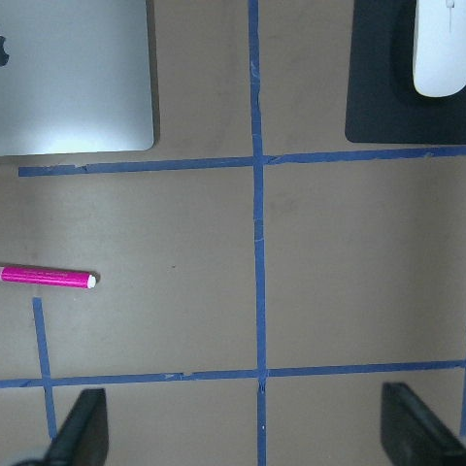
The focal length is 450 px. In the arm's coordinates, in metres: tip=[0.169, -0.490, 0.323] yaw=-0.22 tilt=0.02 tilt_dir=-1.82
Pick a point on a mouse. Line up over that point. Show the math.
Mouse: at (446, 23)
Spot straight below the gripper: (219, 247)
Error right in the image ≈ 0.216 m
Error up in the image ≈ 0.213 m
Image right, in the arm's axes = (cos(yaw), sin(yaw)) = (cos(-0.22), sin(-0.22)) = (0.976, -0.218)
Image up, in the arm's axes = (-sin(yaw), cos(yaw)) = (0.218, 0.976)
Move = error right * image right + error up * image up = 0.216 * (0.976, -0.218) + 0.213 * (0.218, 0.976) = (0.257, 0.161) m
New position = tip + move = (0.169, -0.490) + (0.257, 0.161) = (0.426, -0.329) m
Distance to move = sqrt(0.257^2 + 0.161^2) = 0.303 m
Lined up to begin with (within 0.02 m)? 0.303 >= 0.02, so no
